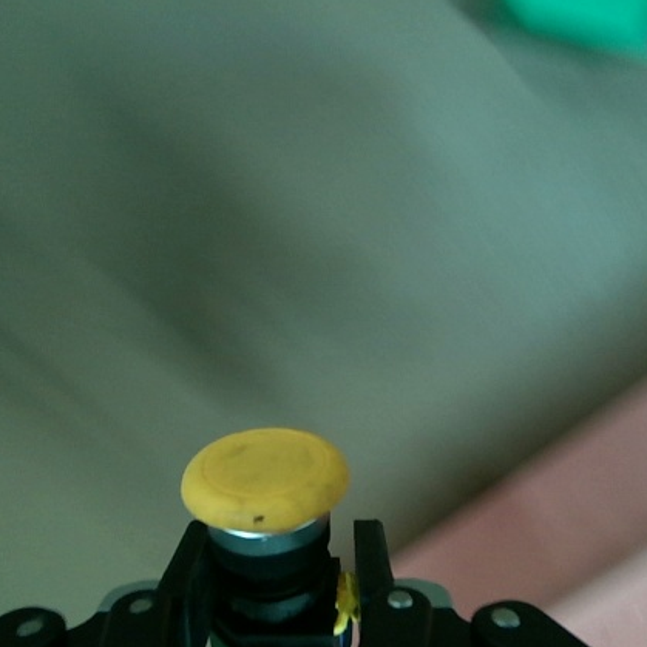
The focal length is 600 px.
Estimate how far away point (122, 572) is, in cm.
35.9
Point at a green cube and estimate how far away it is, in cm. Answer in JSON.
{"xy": [592, 0], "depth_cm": 19.3}
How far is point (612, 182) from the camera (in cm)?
25.8
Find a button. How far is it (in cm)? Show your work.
Position in the image: (267, 493)
Edges: (181, 481), (348, 481)
Size in pixels = 348 - 181 = 167 px
True size ≈ 3.9 cm
Depth = focal length * true size / size in pixels = 600 * 3.9 / 167 = 14.0 cm
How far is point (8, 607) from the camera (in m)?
0.378
